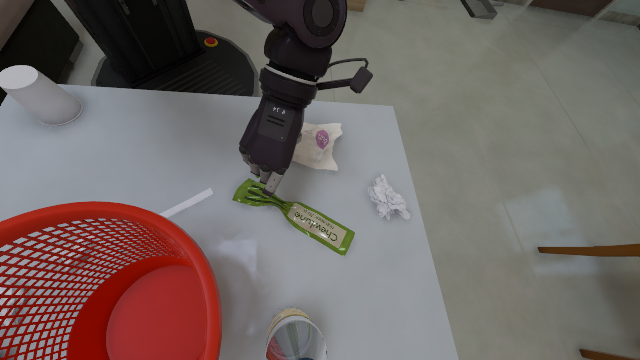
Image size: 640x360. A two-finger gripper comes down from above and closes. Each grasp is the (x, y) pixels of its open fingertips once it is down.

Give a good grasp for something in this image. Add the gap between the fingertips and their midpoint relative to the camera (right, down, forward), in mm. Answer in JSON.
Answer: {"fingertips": [[370, 205], [399, 192]], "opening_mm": 75, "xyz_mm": [136, 39, 475]}

